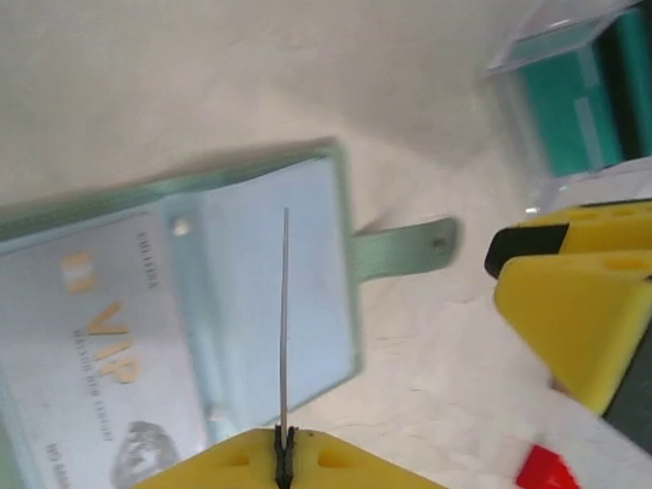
the pale credit card located at 107,351 camera distance (cm): 16.5
the spot at 94,326 z-depth (cm): 16.2
estimated 3D distance, the spot at 284,73 to the pale credit card located at 107,351 (cm): 11.7
distance camera to the spot at 574,114 (cm): 30.4
estimated depth of the spot at 284,73 (cm): 20.8
camera depth of the spot at 411,219 (cm): 26.7
